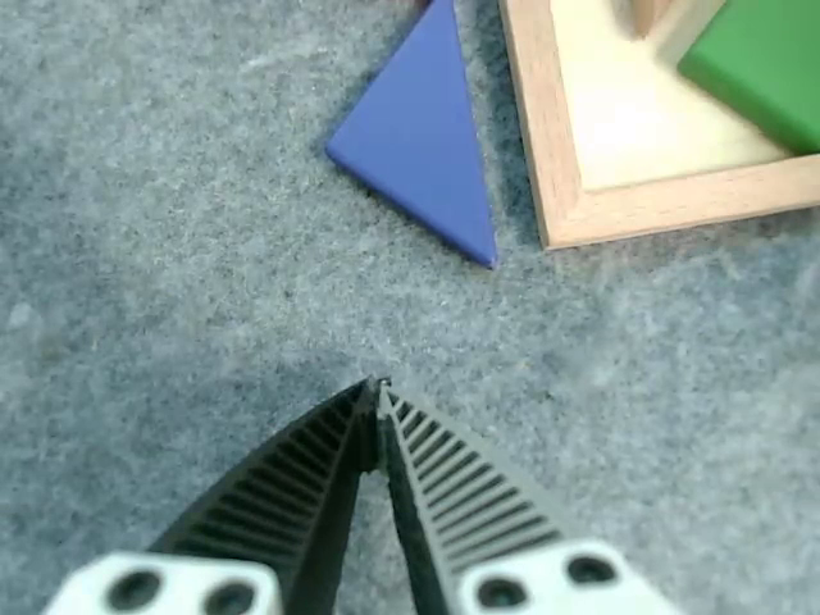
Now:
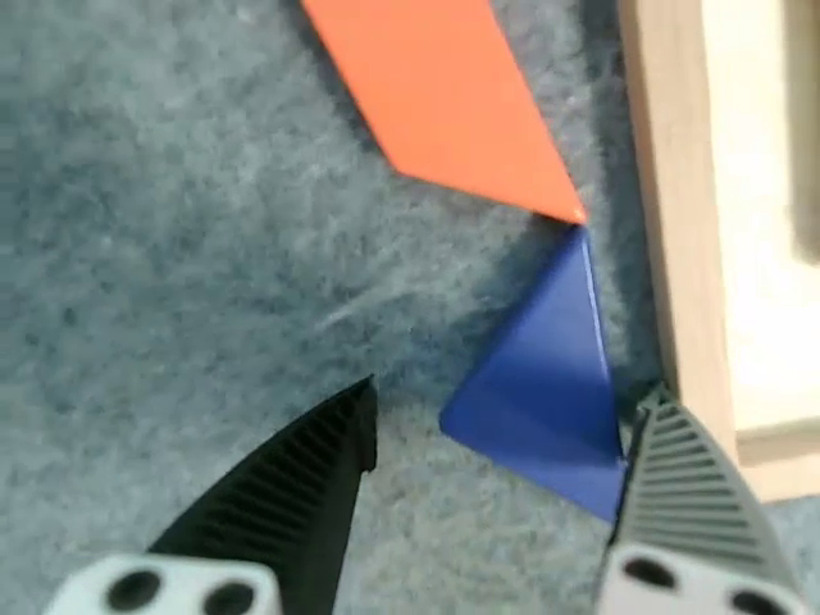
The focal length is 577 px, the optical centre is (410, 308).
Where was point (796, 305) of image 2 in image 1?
[627, 71]
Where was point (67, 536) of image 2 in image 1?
out of view
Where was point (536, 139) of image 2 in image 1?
out of view
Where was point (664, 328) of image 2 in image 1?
[518, 78]
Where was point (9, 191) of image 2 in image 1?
out of view
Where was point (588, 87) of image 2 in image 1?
out of view
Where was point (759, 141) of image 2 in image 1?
out of view
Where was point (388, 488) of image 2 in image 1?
[276, 241]
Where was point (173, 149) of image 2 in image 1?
out of view
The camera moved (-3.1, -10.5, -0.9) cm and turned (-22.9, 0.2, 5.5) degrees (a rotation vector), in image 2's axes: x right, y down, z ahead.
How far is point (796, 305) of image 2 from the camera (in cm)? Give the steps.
In image 1: (627, 71)
Lens distortion: small
With the camera's turn undone = (627, 71) rotated by (22.9, -0.2, -5.5) degrees = (650, -303)
Shift in y = -303 - 305 = -608 px
Pixels from centre = -303 - 308 = -611 px
Depth = (focal length · move down - pixels from centre · move ahead) / shift = (577 · (-10.5) - (-611) · (-0.9)) / (-608) = (-6058.5 - 549.9) / (-608) = -6608.4 / (-608) = 10.9 cm
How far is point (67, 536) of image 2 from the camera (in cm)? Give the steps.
In image 1: out of view, so can't triangulate
Estimated depth ≈ 13.9 cm
